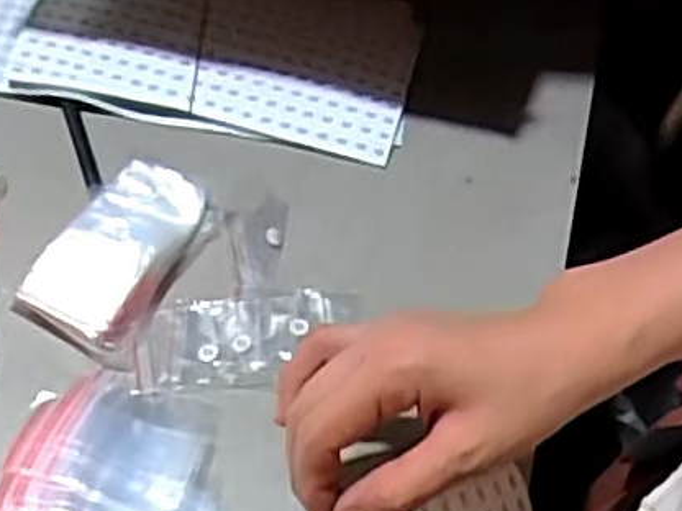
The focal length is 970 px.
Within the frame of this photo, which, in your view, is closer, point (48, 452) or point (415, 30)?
point (48, 452)

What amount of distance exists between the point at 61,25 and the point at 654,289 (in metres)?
0.387

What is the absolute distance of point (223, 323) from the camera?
0.506 meters

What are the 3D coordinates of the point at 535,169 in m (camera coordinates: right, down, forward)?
(0.113, -0.049, 0.585)

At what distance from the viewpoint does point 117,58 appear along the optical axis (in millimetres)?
588

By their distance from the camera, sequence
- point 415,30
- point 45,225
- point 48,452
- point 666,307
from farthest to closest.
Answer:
1. point 415,30
2. point 45,225
3. point 48,452
4. point 666,307

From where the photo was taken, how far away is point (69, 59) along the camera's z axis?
0.583 m

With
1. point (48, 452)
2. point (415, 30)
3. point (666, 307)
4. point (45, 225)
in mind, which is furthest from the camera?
point (415, 30)

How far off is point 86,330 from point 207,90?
17.7cm

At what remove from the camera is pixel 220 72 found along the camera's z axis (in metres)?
0.591

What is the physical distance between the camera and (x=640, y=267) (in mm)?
417

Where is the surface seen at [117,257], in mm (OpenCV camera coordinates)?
(-116, 1, 498)

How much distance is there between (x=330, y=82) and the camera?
23.66 inches

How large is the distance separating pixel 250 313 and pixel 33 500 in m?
0.148

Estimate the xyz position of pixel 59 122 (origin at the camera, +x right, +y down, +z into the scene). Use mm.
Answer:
(-167, -79, 575)

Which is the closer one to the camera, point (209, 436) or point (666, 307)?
point (666, 307)

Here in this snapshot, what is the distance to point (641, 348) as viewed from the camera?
0.392 meters

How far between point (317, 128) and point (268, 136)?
30mm

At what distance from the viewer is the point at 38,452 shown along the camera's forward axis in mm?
443

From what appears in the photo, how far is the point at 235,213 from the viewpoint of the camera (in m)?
0.548

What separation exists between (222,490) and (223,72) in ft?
0.855

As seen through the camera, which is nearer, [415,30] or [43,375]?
[43,375]

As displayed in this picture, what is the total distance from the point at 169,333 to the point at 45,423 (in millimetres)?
81
